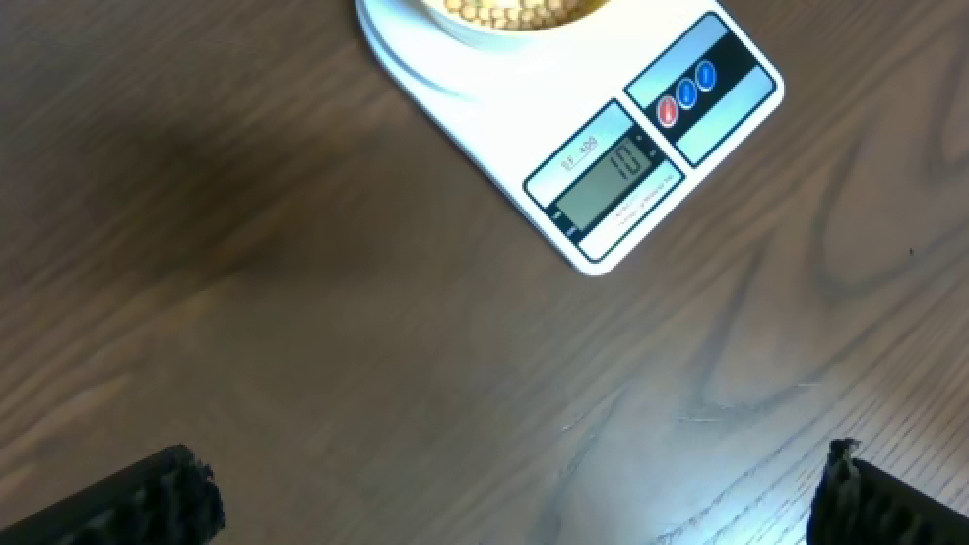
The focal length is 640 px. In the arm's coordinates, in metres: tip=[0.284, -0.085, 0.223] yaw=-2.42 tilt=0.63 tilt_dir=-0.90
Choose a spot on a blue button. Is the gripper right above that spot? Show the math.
Blue button: at (692, 87)
Going straight down, the gripper lands at: (498, 413)
Offset right in the picture ≈ 0.099 m
Offset up in the picture ≈ 0.169 m
Picture right, in the arm's axes = (cos(yaw), sin(yaw)) = (cos(-2.42), sin(-2.42)) = (-0.751, -0.661)
Picture up, in the arm's axes = (-sin(yaw), cos(yaw)) = (0.661, -0.751)
Move = offset right · picture right + offset up · picture up = 0.099 · (-0.751, -0.661) + 0.169 · (0.661, -0.751) = (0.037, -0.192) m
Target = tip + move = (0.284, -0.085) + (0.037, -0.192) = (0.321, -0.277) m
Distance to move = √(0.037² + (-0.192)²) = 0.196 m
Lined up (within 0.02 m)? 0.196 ≥ 0.02, so no
